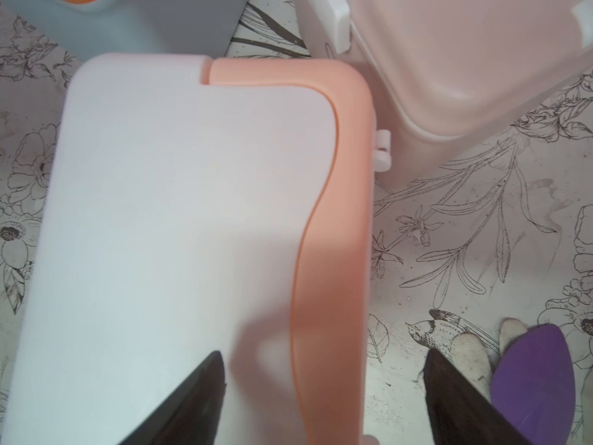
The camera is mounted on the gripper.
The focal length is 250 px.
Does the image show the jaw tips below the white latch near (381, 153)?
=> Yes.
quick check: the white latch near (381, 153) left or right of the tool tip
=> Right!
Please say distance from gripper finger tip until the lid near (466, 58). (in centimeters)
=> Approximately 13.9 cm.
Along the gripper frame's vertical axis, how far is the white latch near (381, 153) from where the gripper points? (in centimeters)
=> Move 6.0 cm up.
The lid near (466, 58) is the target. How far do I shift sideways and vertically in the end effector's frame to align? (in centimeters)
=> Go 6.5 cm right and 9.8 cm up.
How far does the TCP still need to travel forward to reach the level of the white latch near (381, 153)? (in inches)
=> 2.5 in in the pointing direction.
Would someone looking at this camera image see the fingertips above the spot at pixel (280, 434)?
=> Yes.
